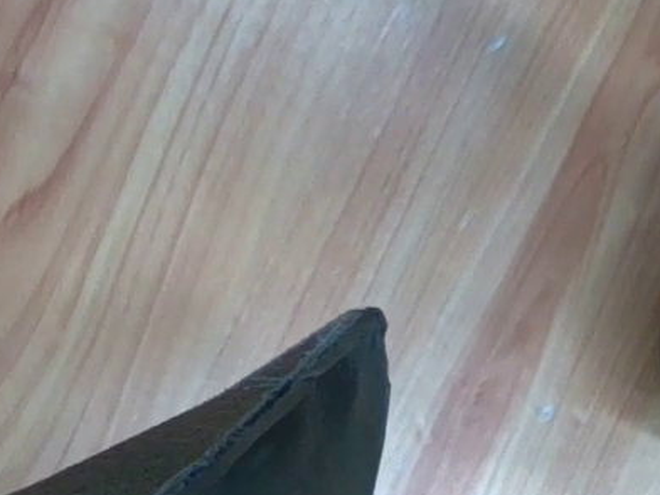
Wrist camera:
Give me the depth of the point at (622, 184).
approximately 22 centimeters

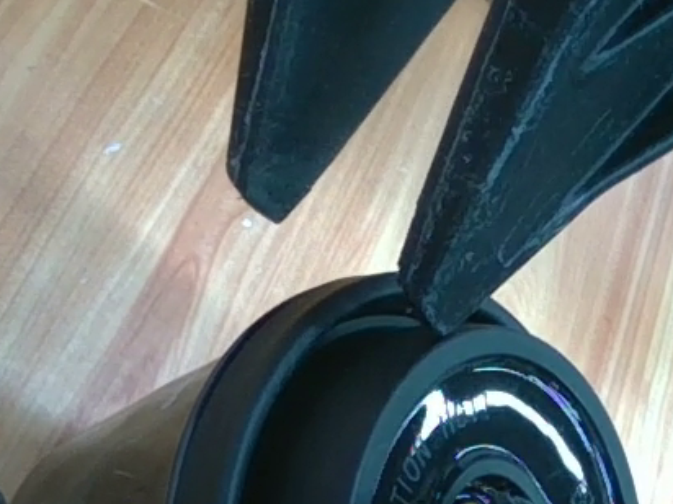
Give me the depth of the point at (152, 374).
approximately 24 centimeters

